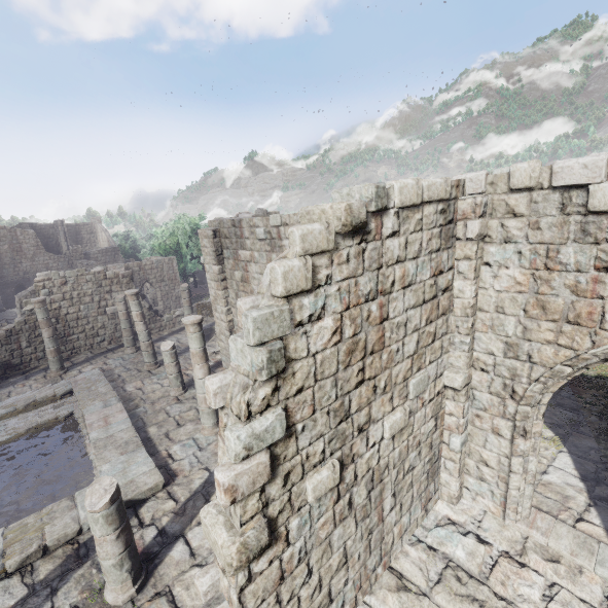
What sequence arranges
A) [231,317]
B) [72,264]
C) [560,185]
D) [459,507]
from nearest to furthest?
1. [560,185]
2. [459,507]
3. [231,317]
4. [72,264]

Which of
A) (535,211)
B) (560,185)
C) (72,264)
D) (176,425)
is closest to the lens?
(560,185)

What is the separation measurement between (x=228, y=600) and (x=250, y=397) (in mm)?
2627

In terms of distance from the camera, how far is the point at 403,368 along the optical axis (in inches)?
222

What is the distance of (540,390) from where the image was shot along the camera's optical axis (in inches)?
227

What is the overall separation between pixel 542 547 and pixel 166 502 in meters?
8.21

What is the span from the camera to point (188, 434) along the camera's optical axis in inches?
431

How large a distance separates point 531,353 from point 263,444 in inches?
192

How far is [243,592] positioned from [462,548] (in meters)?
4.73

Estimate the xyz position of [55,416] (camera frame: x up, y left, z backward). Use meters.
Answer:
(-4.53, 10.09, -13.27)

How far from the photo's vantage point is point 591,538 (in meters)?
6.36

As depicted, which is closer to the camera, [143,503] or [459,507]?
[459,507]

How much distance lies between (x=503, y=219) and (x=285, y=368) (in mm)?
4605

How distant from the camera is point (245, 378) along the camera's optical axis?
3.83 meters

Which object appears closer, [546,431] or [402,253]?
[402,253]

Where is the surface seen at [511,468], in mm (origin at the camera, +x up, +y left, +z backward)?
(-3164, -3995, -6420)

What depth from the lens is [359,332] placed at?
185 inches

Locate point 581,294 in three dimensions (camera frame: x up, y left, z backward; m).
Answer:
(0.14, -4.23, -5.07)

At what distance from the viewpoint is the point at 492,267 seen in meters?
5.94

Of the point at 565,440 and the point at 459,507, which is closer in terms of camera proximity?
the point at 459,507

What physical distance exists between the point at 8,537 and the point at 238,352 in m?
7.99

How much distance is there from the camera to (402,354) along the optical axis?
18.1ft

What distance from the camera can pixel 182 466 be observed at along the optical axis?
948 cm
